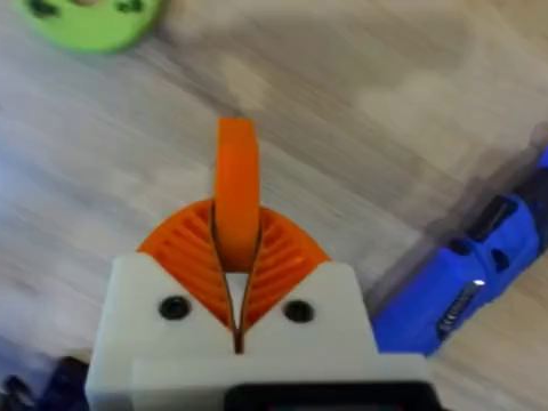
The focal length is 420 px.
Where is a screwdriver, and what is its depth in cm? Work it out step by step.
Position in the image: (500, 247)
Opposite edges: (467, 228), (514, 279)
Apparent span = sqrt((514 - 467)^2 + (279 - 228)^2) = 69 px
Real span: about 4.8 cm
Distance from the camera = focal length * real span / apparent span = 420 * 4.8 / 69 = 29.2 cm
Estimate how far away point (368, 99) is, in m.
0.29
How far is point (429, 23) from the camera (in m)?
0.27
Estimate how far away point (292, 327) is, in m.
0.13
